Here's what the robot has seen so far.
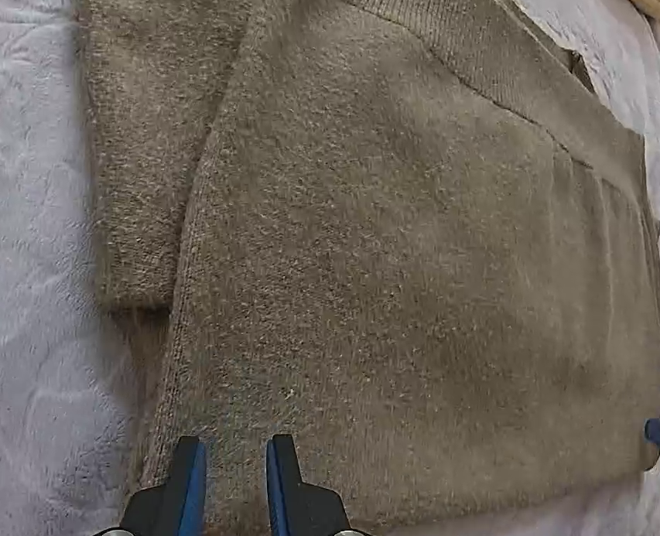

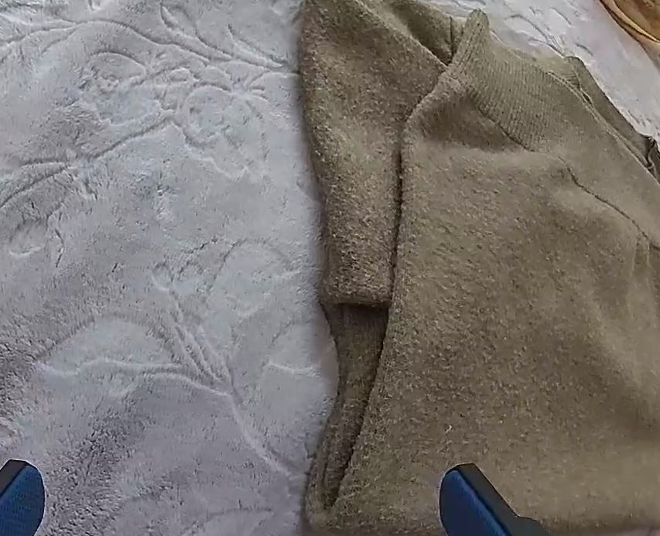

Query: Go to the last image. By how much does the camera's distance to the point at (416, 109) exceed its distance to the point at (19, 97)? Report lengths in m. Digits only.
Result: 0.080
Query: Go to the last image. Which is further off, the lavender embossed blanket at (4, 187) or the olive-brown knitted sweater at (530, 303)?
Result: olive-brown knitted sweater
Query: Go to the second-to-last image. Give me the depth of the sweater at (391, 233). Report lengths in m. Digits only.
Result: 0.172
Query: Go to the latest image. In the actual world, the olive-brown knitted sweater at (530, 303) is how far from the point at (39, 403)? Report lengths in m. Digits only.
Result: 0.217
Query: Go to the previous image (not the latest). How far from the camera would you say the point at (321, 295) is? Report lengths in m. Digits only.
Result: 0.154
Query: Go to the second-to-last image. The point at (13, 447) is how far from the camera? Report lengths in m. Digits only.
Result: 0.105
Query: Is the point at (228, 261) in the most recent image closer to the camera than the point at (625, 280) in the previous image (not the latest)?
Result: yes
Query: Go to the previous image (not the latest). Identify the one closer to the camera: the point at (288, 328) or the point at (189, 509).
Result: point at (189, 509)
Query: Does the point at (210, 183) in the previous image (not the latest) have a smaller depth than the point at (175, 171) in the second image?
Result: yes
